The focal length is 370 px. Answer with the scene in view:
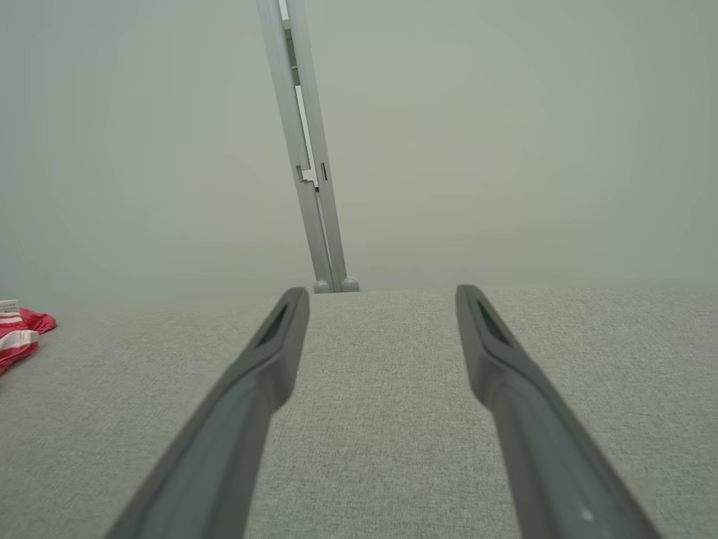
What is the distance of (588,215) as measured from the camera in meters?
0.72

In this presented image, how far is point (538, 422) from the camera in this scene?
0.07 metres

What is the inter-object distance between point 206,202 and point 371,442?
707 mm

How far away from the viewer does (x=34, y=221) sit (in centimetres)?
88.9

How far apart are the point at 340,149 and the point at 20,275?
0.92 metres

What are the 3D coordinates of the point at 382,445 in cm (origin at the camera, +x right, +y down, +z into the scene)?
(1.7, 12.6, 26.2)

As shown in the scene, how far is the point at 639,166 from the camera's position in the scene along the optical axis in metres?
0.67

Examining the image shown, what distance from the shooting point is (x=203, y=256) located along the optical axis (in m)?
0.88

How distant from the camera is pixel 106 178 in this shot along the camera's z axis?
823 millimetres

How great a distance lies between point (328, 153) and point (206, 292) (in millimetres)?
456

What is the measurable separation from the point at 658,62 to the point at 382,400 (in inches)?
29.44

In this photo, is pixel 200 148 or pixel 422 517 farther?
pixel 200 148

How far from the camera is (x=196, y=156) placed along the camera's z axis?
778 millimetres

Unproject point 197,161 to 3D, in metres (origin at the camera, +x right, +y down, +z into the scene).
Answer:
(-0.342, -0.229, 0.783)

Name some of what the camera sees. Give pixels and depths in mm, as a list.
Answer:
- pale partition wall (562, 150): 680 mm

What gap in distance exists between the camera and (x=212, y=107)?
28.95 inches

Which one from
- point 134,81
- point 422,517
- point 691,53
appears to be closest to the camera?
point 422,517

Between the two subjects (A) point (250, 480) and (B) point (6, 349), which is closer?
(A) point (250, 480)
